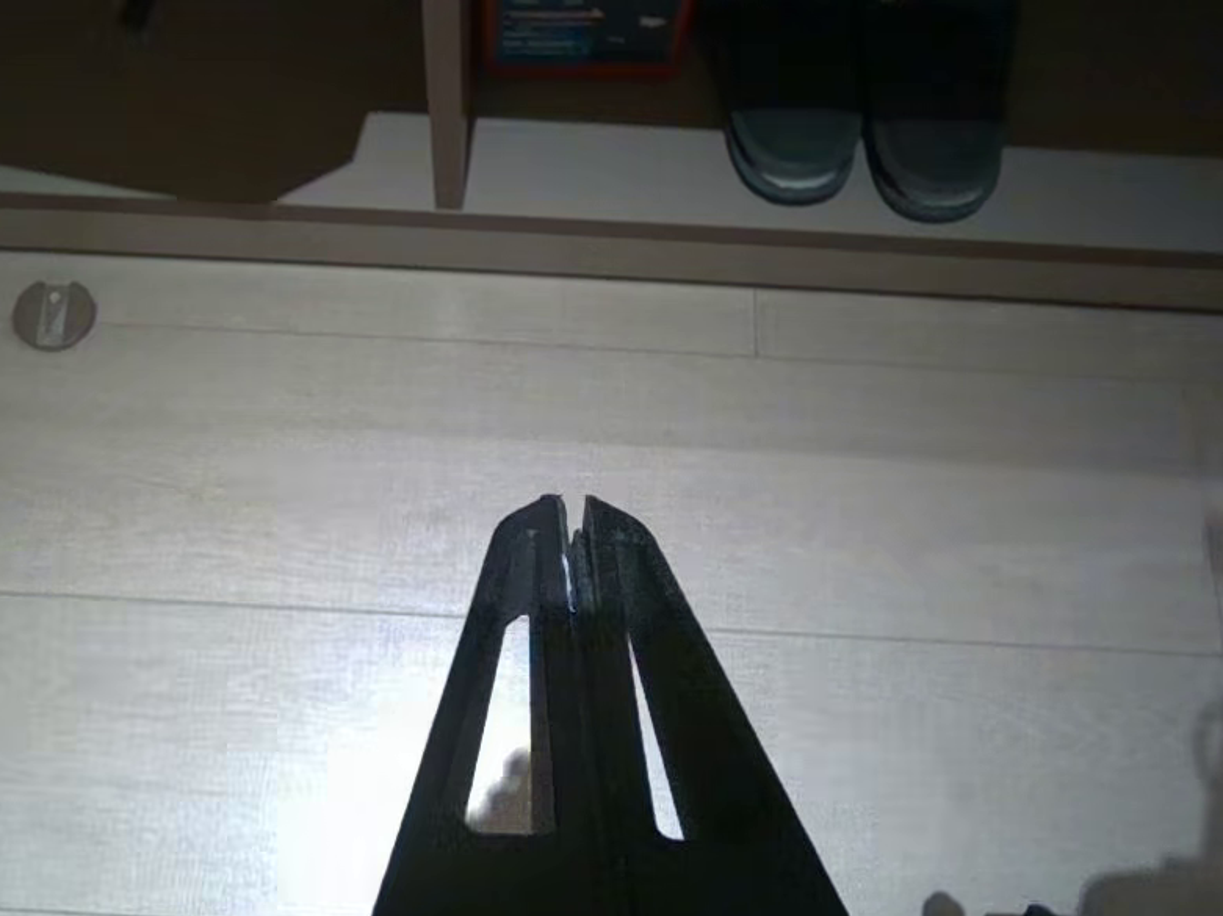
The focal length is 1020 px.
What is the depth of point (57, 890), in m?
0.625
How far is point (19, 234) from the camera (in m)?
0.700
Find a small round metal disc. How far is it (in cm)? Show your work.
Location: (57, 307)
Edge pixels: (13, 316), (94, 316)
Span in pixels = 94 − 13 = 81 px
True span ≈ 5.8 cm
Depth = focal length × true span ÷ span in pixels = 1020 × 5.8 ÷ 81 = 73.0 cm
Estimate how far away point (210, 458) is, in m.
0.694
